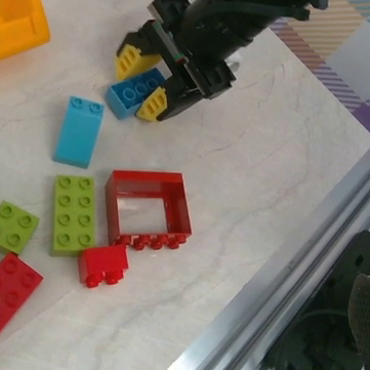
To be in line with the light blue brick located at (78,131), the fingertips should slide 8 cm left.
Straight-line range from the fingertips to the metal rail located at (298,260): 36 cm.
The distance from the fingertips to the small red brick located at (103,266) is 22 cm.
